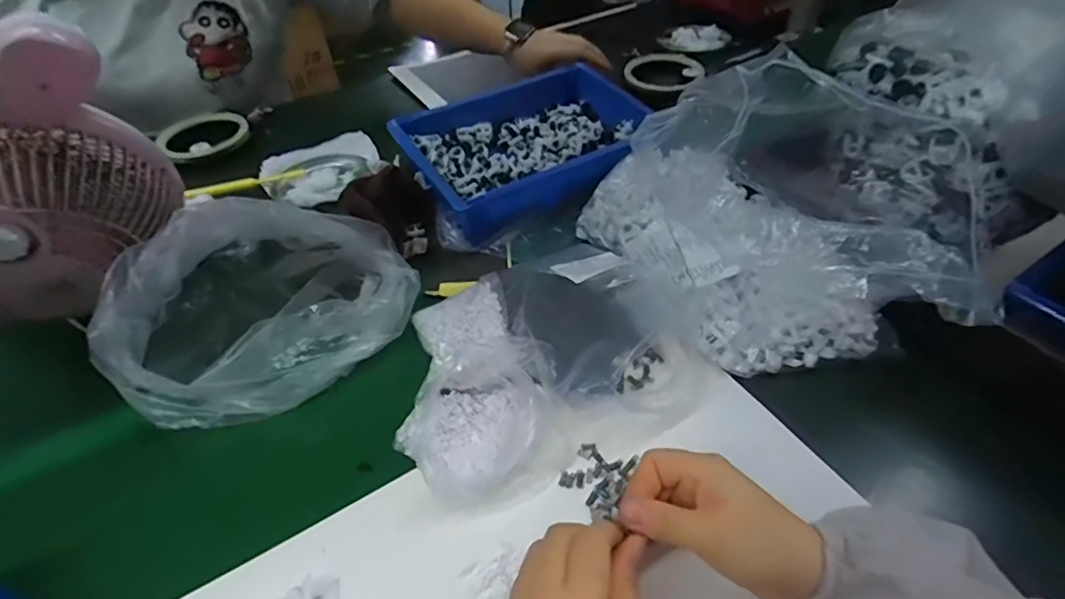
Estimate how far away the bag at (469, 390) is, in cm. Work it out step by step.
Edge pixels: (484, 277), (484, 502)
True size ≈ 19.1 cm
Size in pixels = 502 − 277 = 225 px
Focal length ≈ 540 px
Distance from the camera = focal length × true size ÷ size in pixels = 540 × 19.1 ÷ 225 = 45.8 cm
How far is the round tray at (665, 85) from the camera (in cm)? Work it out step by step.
Edge pixels: (623, 73), (705, 73)
True size ≈ 13.3 cm
Size in pixels = 705 − 623 = 82 px
Distance from the camera = focal length × true size ÷ size in pixels = 540 × 13.3 ÷ 82 = 87.6 cm
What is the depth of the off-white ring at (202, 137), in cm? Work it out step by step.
Edge pixels: (160, 148), (249, 123)
True size ≈ 13.4 cm
Size in pixels = √((249 − 160)² + (148 − 123)²) = 92 px
Distance from the camera = focal length × true size ÷ size in pixels = 540 × 13.4 ÷ 92 = 78.7 cm
